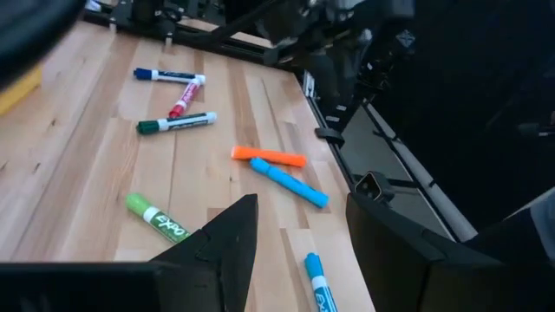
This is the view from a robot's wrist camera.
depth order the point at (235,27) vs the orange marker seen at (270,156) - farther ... point at (235,27)
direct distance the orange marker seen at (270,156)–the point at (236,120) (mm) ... 106
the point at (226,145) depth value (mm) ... 436
